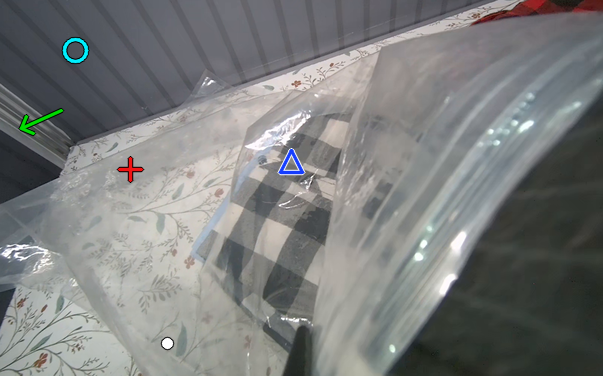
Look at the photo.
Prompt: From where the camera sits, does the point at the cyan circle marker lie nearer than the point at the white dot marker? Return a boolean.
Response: False

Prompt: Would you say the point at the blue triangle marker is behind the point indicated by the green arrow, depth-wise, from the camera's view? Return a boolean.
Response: False

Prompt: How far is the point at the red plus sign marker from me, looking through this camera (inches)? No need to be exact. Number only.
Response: 19

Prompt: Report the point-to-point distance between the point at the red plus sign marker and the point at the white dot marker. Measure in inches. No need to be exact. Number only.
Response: 12

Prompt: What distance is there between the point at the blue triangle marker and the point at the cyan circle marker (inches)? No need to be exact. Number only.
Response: 17

